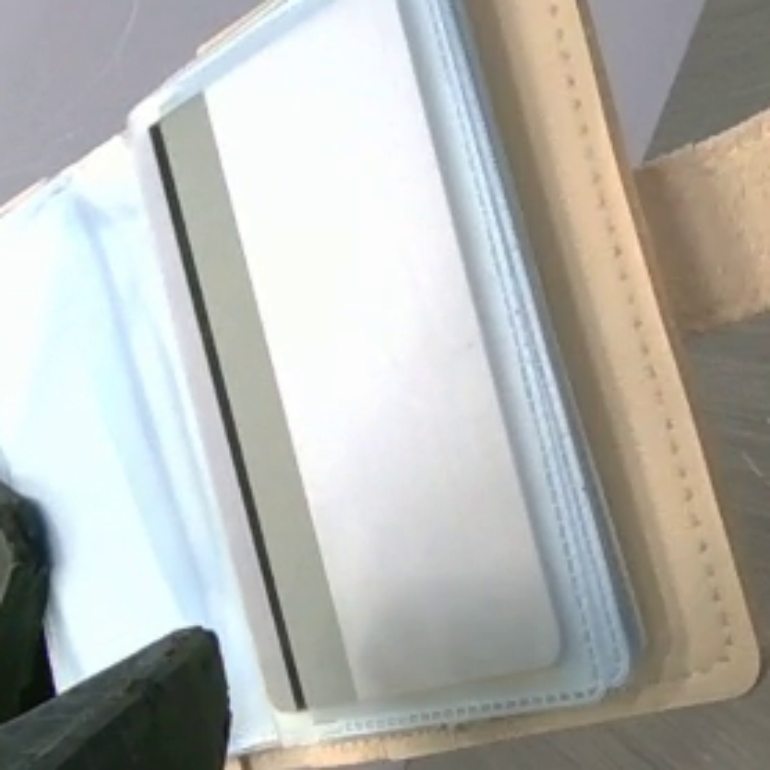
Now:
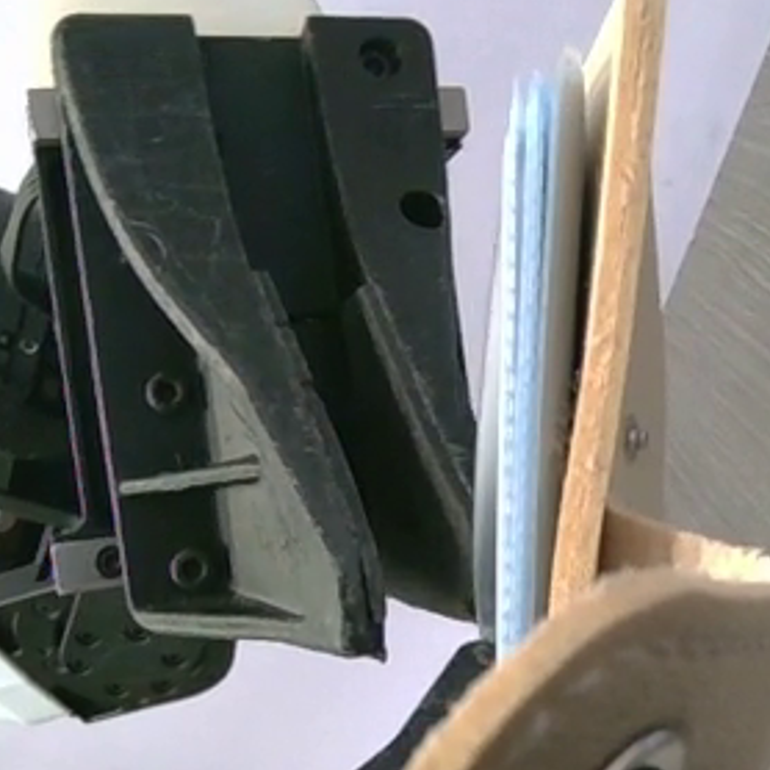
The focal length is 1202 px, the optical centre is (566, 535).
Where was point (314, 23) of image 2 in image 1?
moved
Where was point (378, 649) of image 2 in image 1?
moved
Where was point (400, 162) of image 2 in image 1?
moved
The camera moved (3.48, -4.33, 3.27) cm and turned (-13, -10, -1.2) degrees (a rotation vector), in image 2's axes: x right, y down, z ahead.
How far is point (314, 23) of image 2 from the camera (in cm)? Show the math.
Same point in image 1: it moved, so can't triangulate
Depth: about 20.4 cm
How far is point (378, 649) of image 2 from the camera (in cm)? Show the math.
Same point in image 1: it moved, so can't triangulate
Depth: about 15.0 cm
